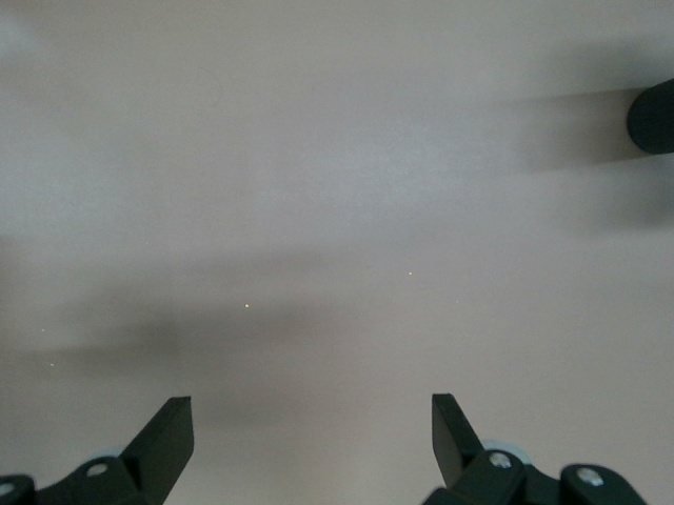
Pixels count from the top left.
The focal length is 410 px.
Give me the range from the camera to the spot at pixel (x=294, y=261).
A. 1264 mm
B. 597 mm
B
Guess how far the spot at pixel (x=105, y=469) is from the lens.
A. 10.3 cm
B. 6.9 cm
A
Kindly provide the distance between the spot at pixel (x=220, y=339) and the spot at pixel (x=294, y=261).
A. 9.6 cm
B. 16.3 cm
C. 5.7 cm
B
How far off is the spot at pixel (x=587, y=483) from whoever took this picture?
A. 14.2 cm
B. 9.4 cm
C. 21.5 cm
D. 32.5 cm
B
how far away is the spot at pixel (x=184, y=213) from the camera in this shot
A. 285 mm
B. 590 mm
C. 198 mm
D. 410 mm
B
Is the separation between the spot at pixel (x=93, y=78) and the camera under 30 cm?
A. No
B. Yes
A
